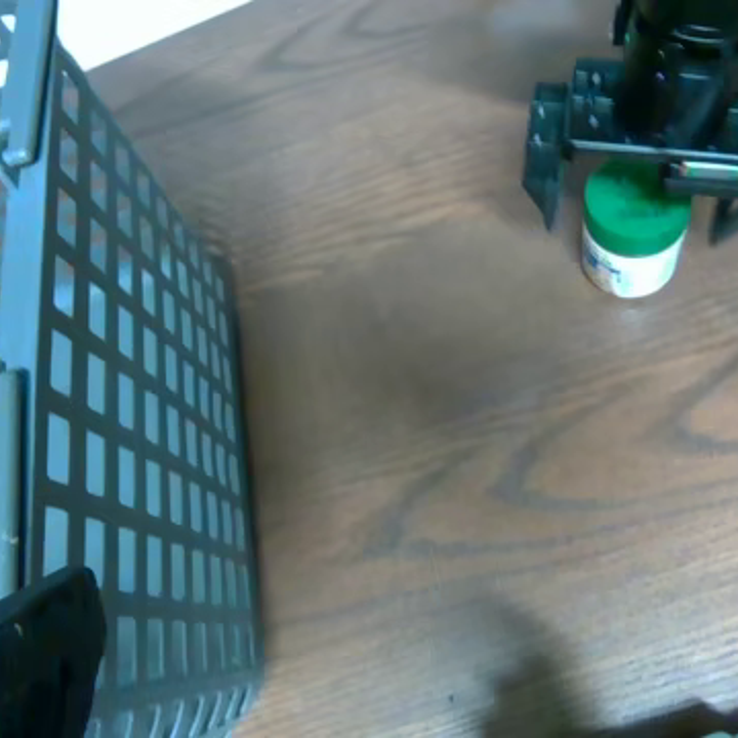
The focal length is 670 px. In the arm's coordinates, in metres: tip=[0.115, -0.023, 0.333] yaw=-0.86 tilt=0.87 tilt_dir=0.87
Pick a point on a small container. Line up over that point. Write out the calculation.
Small container: pixel (636, 216)
Spot straight below the gripper: (533, 641)
Offset right in the picture ≈ 0.074 m
Offset up in the picture ≈ 0.228 m
Picture right, in the arm's axes = (cos(yaw), sin(yaw)) = (cos(-0.86), sin(-0.86)) = (0.652, -0.758)
Picture up, in the arm's axes = (-sin(yaw), cos(yaw)) = (0.758, 0.652)
Move = offset right × picture right + offset up × picture up = 0.074 × (0.652, -0.758) + 0.228 × (0.758, 0.652) = (0.221, 0.093) m
Goal = tip + move = (0.115, -0.023) + (0.221, 0.093) = (0.336, 0.070) m
Length of the move = √(0.221² + 0.093²) = 0.240 m
Lined up to begin with (within 0.02 m)? 0.240 ≥ 0.02, so no
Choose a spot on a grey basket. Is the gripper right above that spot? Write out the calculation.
Grey basket: pixel (11, 433)
Spot straight below the gripper: (533, 641)
Offset right in the picture ≈ -0.143 m
Offset up in the picture ≈ 0.053 m
Picture right, in the arm's axes = (cos(yaw), sin(yaw)) = (cos(-0.86), sin(-0.86)) = (0.652, -0.758)
Picture up, in the arm's axes = (-sin(yaw), cos(yaw)) = (0.758, 0.652)
Move = offset right × picture right + offset up × picture up = -0.143 × (0.652, -0.758) + 0.053 × (0.758, 0.652) = (-0.053, 0.143) m
Goal = tip + move = (0.115, -0.023) + (-0.053, 0.143) = (0.062, 0.120) m
Length of the move = √((-0.053)² + 0.143²) = 0.153 m
Lined up (within 0.02 m)? 0.153 ≥ 0.02, so no
